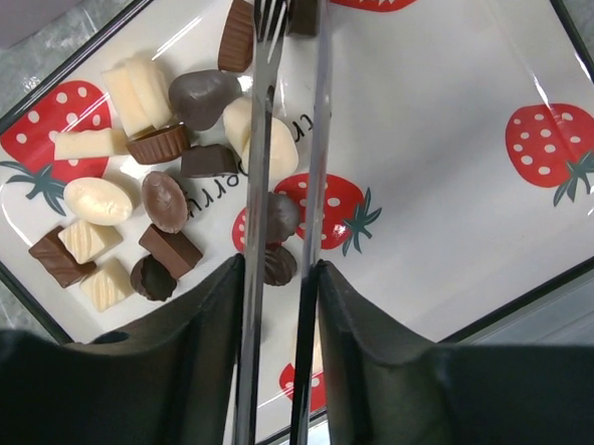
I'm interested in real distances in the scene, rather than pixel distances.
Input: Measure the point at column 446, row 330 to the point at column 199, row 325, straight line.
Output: Straight line: 20.7 cm.
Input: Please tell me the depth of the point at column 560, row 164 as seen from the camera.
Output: Close to 22.5 cm.
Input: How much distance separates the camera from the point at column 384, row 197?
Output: Its depth is about 23.7 cm.
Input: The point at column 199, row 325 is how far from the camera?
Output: Its depth is about 8.5 cm.
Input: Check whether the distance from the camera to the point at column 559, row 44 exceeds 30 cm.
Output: No.
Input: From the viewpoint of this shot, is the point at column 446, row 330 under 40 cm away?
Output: Yes.
